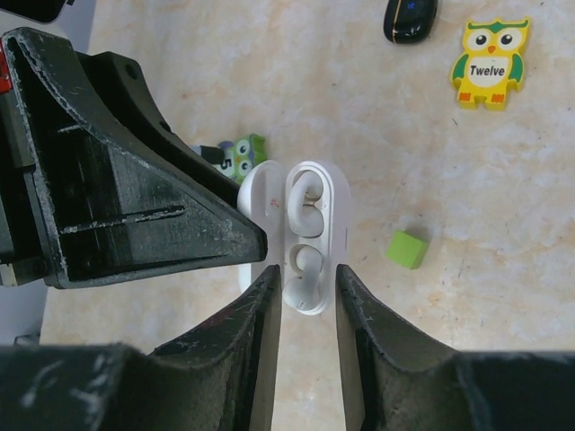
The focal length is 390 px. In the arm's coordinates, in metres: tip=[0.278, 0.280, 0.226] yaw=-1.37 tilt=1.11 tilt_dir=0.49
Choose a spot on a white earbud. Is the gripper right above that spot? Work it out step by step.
White earbud: at (304, 215)
Where the gripper would land: (324, 272)
Offset right in the picture ~ -0.004 m
Offset up in the picture ~ 0.023 m
Picture right, in the arm's axes = (cos(yaw), sin(yaw)) = (cos(-1.37), sin(-1.37)) = (0.199, -0.980)
Picture up, in the arm's axes = (-sin(yaw), cos(yaw)) = (0.980, 0.199)
Move = offset right * picture right + offset up * picture up = -0.004 * (0.199, -0.980) + 0.023 * (0.980, 0.199) = (0.022, 0.008) m
Target = tip + move = (0.278, 0.280) + (0.022, 0.008) = (0.300, 0.288) m
Distance to move = sqrt(0.022**2 + 0.008**2) = 0.023 m
Lined up (within 0.02 m)? 0.023 >= 0.02, so no
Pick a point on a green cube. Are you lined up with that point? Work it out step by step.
Green cube: at (407, 247)
Where the gripper would land: (324, 272)
Offset right in the picture ~ -0.014 m (as if seen from straight overhead; perspective puts the point's pixel right of the landing spot)
Offset up in the picture ~ 0.026 m
Picture right, in the arm's axes = (cos(yaw), sin(yaw)) = (cos(-1.37), sin(-1.37)) = (0.199, -0.980)
Picture up, in the arm's axes = (-sin(yaw), cos(yaw)) = (0.980, 0.199)
Move = offset right * picture right + offset up * picture up = -0.014 * (0.199, -0.980) + 0.026 * (0.980, 0.199) = (0.023, 0.019) m
Target = tip + move = (0.278, 0.280) + (0.023, 0.019) = (0.301, 0.299) m
Distance to move = sqrt(0.023**2 + 0.019**2) = 0.030 m
Lined up (within 0.02 m)? 0.030 >= 0.02, so no
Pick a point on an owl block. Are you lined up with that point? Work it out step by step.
Owl block: at (489, 69)
Where the gripper would land: (324, 272)
Offset right in the picture ~ 0.058 m
Offset up in the picture ~ 0.164 m
Picture right, in the arm's axes = (cos(yaw), sin(yaw)) = (cos(-1.37), sin(-1.37)) = (0.199, -0.980)
Picture up, in the arm's axes = (-sin(yaw), cos(yaw)) = (0.980, 0.199)
Move = offset right * picture right + offset up * picture up = 0.058 * (0.199, -0.980) + 0.164 * (0.980, 0.199) = (0.172, -0.024) m
Target = tip + move = (0.278, 0.280) + (0.172, -0.024) = (0.450, 0.256) m
Distance to move = sqrt(0.172**2 + (-0.024)**2) = 0.174 m
Lined up (within 0.02 m)? 0.174 >= 0.02, so no
